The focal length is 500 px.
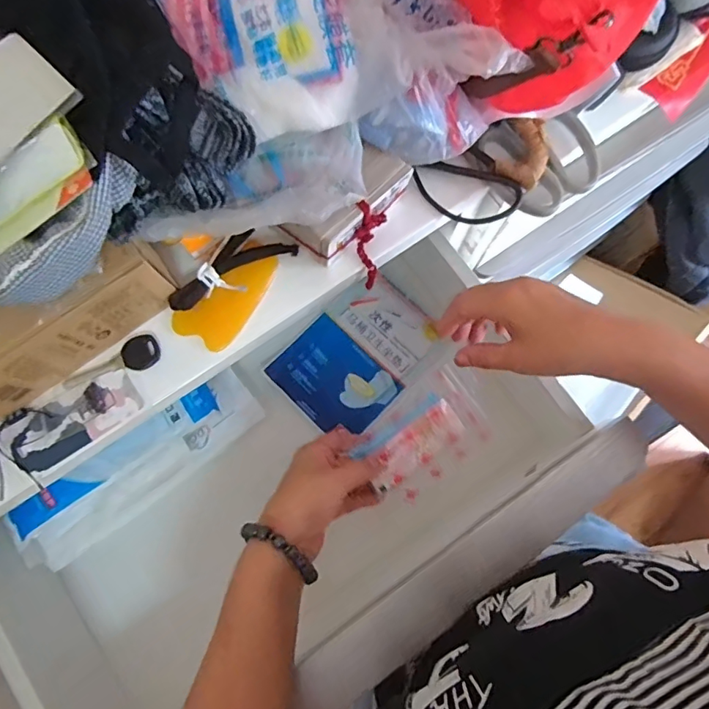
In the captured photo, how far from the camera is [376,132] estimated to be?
35.1cm

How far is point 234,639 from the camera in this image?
1.066ft

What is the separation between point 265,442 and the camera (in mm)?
751

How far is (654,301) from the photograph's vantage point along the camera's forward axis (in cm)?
104.5

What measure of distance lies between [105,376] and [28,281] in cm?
13.5

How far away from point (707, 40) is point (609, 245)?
0.83 metres

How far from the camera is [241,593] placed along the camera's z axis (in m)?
0.34

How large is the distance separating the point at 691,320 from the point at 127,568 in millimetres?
1092

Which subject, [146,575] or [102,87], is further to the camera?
[146,575]

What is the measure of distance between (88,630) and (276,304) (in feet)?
1.22

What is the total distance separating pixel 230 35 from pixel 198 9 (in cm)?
2.6

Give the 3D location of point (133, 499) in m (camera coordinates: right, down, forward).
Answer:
(-0.218, 0.143, 0.496)

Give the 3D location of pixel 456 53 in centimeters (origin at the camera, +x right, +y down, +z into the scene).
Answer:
(6.3, -18.5, 30.9)

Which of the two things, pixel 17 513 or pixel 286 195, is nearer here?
pixel 286 195

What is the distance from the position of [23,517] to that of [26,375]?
0.612 ft

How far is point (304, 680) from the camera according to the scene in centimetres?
36.5

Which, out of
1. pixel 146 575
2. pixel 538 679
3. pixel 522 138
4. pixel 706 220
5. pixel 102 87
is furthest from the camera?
pixel 706 220

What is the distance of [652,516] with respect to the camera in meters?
1.37

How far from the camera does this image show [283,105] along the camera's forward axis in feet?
1.01

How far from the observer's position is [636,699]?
0.21 m

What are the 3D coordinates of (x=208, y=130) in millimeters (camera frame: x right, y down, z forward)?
(-86, -131, 295)

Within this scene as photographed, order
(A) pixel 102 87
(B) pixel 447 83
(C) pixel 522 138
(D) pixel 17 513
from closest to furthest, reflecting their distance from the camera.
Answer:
(A) pixel 102 87, (B) pixel 447 83, (C) pixel 522 138, (D) pixel 17 513

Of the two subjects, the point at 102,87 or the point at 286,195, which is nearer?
the point at 102,87
